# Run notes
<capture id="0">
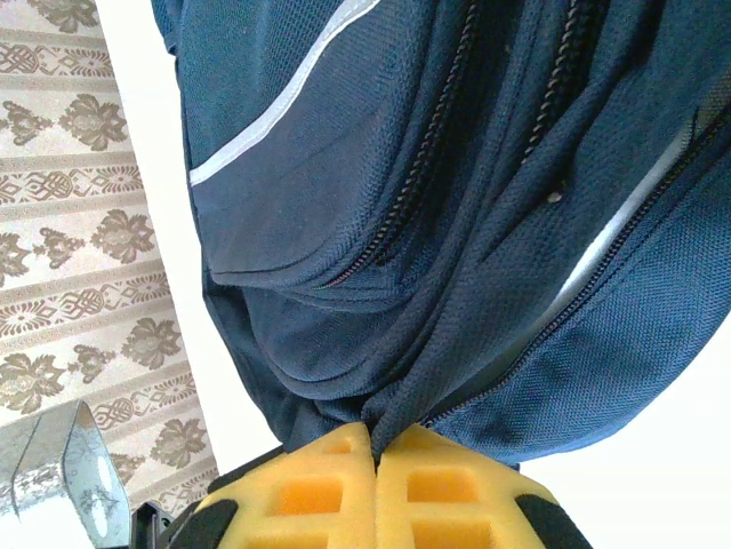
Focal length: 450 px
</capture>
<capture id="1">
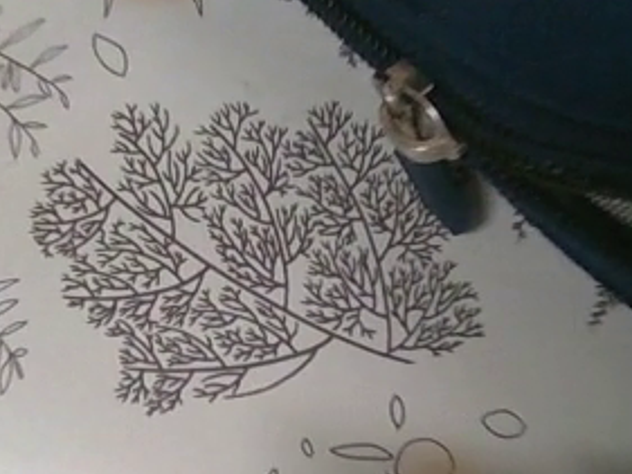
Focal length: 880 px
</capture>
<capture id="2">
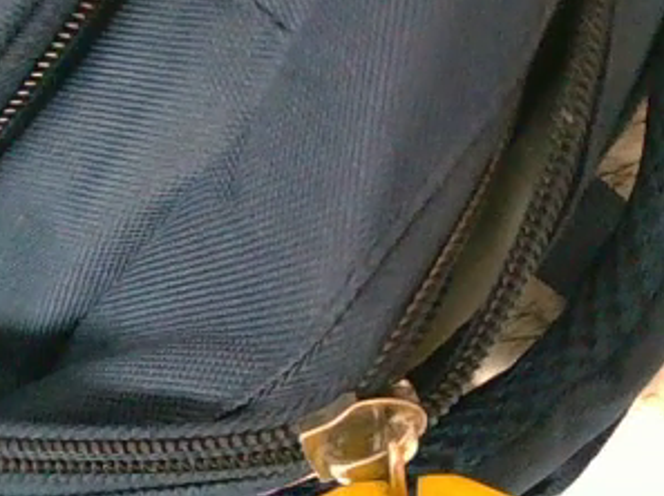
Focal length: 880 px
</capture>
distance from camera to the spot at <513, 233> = 12.0 centimetres
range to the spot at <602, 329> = 14.5 centimetres
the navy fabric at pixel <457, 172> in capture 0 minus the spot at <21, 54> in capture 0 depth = -40.3 centimetres
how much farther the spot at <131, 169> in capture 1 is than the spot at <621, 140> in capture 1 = 5.5 centimetres
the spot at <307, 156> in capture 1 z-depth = 14.7 centimetres
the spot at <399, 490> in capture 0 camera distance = 6.4 centimetres
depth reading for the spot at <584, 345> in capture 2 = 14.4 centimetres
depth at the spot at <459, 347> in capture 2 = 12.3 centimetres
